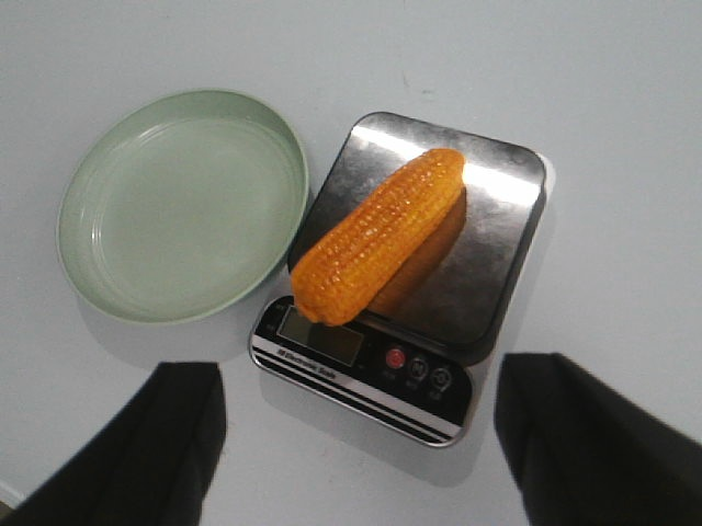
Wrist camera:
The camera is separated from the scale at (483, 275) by 12.8in.
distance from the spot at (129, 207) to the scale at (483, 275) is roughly 11.0in
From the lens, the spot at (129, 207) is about 16.9in away.
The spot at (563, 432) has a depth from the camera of 3.5in.
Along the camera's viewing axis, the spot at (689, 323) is 13.0in out.
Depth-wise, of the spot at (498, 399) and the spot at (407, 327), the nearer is the spot at (498, 399).
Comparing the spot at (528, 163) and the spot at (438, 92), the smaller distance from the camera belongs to the spot at (528, 163).
